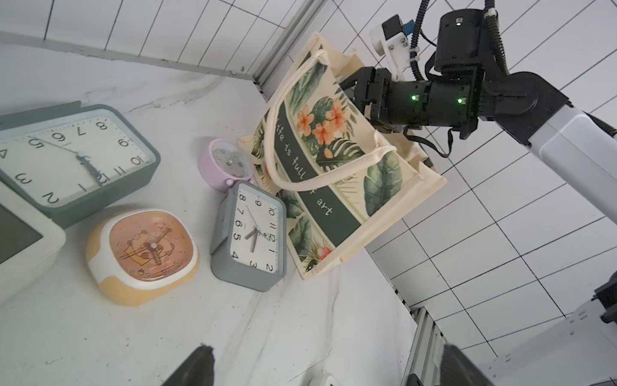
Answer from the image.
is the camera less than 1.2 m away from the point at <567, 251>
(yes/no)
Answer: yes
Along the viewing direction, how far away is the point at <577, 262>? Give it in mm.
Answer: That's 542 mm.
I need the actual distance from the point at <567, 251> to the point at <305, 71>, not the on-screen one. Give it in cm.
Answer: Close to 59.3 cm.
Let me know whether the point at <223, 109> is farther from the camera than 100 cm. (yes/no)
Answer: no
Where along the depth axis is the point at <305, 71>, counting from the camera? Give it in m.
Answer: Close to 0.433 m.
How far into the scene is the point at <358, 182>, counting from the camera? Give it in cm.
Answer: I'd estimate 41.4 cm.
